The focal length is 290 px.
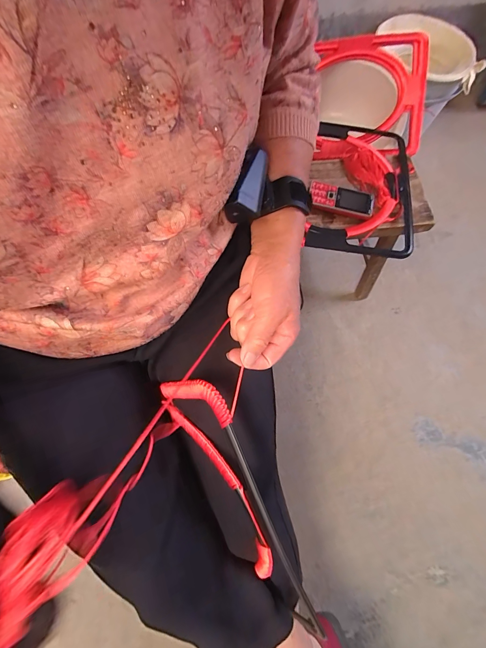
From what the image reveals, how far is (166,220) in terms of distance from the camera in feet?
0.735

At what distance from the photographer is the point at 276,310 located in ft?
0.906

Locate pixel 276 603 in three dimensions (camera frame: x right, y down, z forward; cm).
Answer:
(4.4, 36.7, 38.6)

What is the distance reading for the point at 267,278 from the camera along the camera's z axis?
0.282 metres

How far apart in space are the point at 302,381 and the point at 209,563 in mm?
531

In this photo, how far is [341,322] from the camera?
0.862 meters

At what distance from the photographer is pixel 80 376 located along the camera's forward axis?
309mm

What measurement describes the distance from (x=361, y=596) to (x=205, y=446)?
2.099ft

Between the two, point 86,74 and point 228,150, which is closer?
point 86,74

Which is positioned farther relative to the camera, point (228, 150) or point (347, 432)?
point (347, 432)

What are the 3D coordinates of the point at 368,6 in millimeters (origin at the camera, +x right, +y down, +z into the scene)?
(349, -882, 817)

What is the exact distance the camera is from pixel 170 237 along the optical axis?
233 mm

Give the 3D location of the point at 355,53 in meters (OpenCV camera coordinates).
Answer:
(0.292, -0.699, 0.761)

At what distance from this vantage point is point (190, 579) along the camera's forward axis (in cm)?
29.3

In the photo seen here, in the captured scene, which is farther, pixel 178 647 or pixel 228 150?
pixel 178 647

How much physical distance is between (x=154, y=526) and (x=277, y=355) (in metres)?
0.214

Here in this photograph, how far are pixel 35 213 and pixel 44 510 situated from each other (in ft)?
0.810

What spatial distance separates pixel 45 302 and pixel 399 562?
90.1cm

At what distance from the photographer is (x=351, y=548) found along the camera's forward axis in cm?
68.9

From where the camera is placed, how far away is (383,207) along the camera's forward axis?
591 mm

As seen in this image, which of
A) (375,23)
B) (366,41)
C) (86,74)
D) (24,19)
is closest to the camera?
(24,19)

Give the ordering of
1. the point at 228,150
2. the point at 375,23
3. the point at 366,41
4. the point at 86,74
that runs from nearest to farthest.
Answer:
the point at 86,74
the point at 228,150
the point at 366,41
the point at 375,23

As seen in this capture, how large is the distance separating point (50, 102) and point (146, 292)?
0.477 feet
